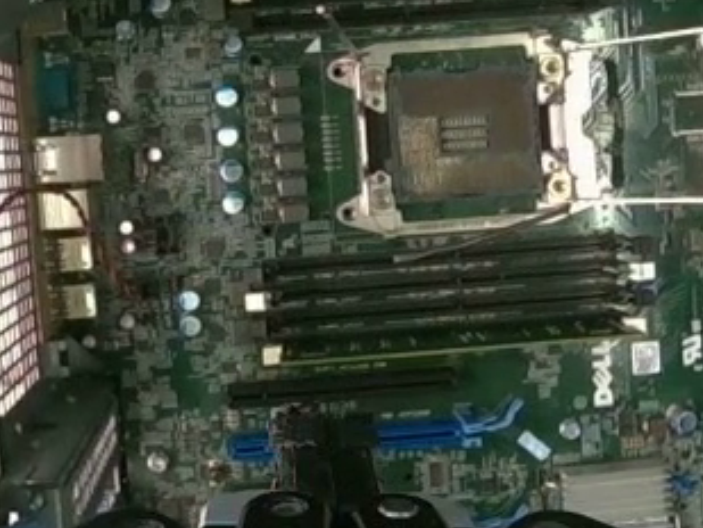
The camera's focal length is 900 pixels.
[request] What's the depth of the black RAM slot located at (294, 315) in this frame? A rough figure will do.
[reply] 14 inches
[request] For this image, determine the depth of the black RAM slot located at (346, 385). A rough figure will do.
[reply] 14 inches
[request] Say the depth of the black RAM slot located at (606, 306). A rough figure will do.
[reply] 14 inches
